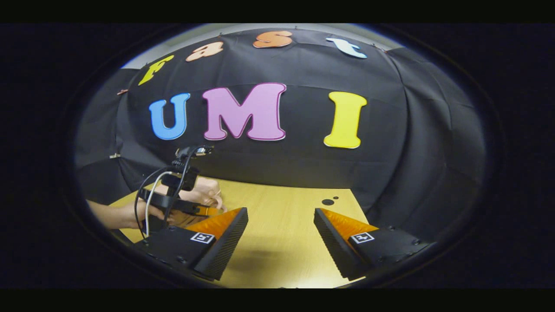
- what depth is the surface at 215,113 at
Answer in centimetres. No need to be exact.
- 53 centimetres
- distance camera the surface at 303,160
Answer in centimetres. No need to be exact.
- 60 centimetres
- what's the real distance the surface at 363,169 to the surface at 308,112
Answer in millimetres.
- 416 millimetres
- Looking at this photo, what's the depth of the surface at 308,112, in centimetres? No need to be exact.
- 50 centimetres
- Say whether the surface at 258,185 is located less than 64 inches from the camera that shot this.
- Yep
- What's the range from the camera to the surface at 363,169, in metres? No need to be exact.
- 0.58 metres
